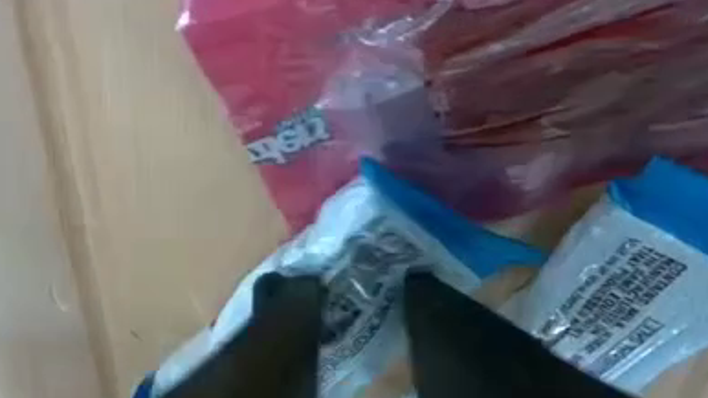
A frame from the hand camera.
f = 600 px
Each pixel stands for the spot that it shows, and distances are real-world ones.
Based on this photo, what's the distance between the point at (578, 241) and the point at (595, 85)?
2.7 centimeters
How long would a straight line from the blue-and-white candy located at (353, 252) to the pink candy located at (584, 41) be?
4.5 centimeters
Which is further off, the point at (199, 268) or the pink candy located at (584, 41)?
The point at (199, 268)
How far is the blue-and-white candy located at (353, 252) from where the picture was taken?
9.5 centimeters
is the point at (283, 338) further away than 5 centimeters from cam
Yes
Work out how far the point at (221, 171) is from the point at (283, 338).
3.8 centimeters
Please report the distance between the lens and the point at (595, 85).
8.6 centimeters
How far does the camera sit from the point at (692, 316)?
10.2 centimeters
